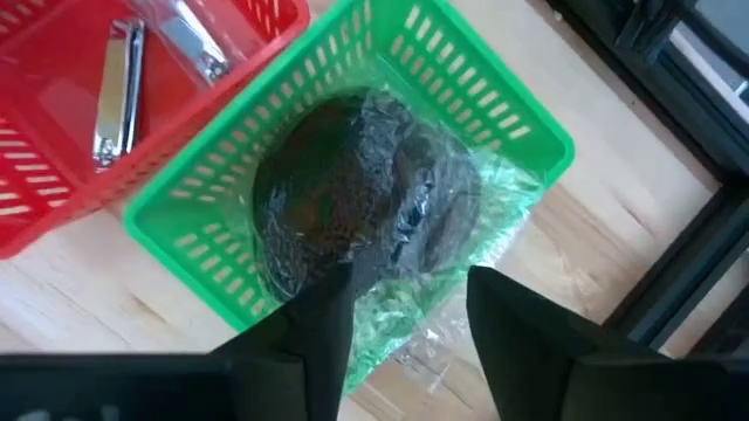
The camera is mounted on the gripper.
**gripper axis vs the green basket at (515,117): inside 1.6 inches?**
no

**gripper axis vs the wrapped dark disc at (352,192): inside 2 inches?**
yes

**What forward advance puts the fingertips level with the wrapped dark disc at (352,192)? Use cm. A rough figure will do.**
about 5 centimetres

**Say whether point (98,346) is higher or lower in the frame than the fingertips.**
lower

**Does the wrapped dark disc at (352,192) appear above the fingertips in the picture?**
yes

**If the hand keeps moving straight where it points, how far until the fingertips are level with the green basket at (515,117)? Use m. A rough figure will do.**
about 0.08 metres

